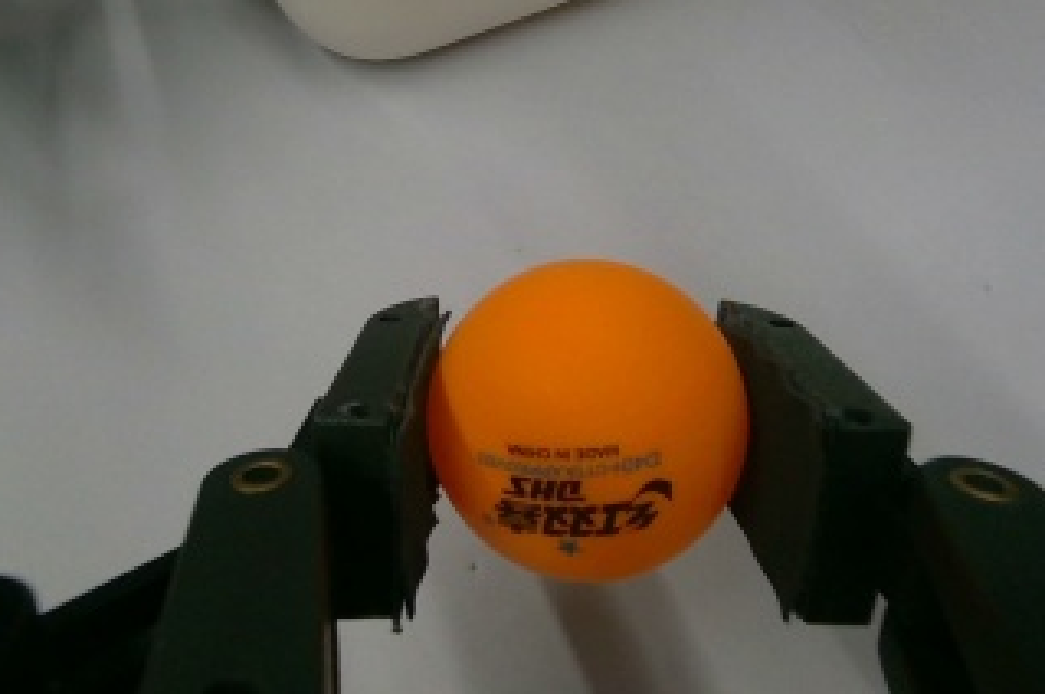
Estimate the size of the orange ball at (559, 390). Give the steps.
Physical size ~ 3.1 cm
Opposite edges: (475, 306), (700, 531)
Apparent size = sqrt((700 - 475)**2 + (531 - 306)**2) = 318 px
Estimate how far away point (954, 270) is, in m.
0.158
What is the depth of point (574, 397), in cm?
6.2
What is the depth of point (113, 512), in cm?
14.4
